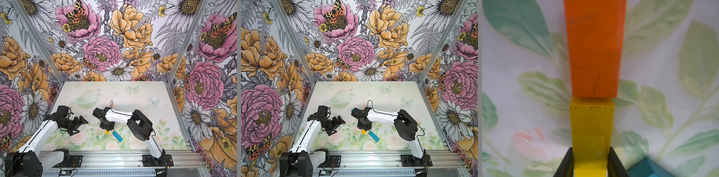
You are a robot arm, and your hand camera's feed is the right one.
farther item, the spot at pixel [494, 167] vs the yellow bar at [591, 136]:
the spot at pixel [494, 167]
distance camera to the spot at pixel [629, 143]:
10.1 cm
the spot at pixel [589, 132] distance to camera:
7.3 cm
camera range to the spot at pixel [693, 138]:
10.2 cm
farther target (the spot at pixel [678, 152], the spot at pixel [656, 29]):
the spot at pixel [678, 152]
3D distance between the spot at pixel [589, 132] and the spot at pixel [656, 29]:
7.6 cm
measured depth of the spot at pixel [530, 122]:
8.6 cm
